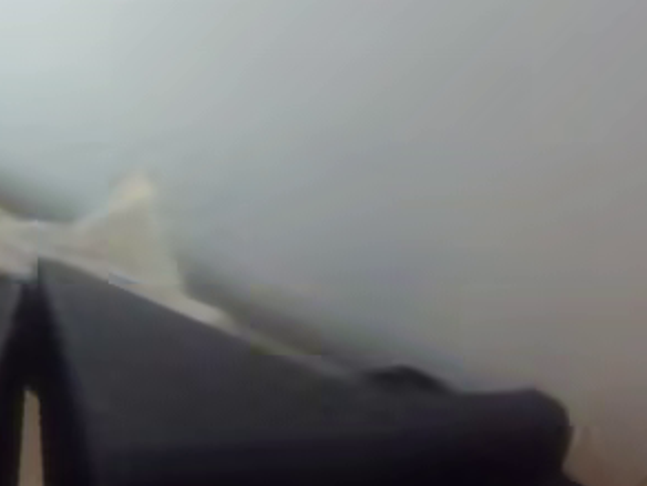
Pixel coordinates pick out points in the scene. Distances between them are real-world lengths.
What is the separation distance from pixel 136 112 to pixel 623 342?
58.0cm

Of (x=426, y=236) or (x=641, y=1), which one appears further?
(x=426, y=236)

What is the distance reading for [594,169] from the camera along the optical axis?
684 millimetres

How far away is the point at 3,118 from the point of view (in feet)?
2.413

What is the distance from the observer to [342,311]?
2.665 ft

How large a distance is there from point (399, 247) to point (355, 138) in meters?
0.126

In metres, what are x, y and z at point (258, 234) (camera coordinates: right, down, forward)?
(-0.066, -0.009, 0.769)

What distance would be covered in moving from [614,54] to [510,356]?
34.0 cm

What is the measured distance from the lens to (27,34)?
0.674m

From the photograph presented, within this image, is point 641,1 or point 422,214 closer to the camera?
point 641,1

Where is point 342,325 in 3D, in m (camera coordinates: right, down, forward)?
(0.023, 0.088, 0.824)

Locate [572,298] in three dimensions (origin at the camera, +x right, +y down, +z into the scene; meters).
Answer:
(0.264, 0.066, 0.768)

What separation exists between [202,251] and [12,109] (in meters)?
0.249

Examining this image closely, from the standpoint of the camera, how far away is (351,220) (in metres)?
0.746

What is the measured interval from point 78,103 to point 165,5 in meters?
0.146

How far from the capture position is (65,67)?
2.266ft

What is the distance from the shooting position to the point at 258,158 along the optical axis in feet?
2.363

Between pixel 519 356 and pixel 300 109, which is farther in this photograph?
pixel 519 356

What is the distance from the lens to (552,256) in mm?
742

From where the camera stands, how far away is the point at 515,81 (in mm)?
644

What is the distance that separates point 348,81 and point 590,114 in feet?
0.740
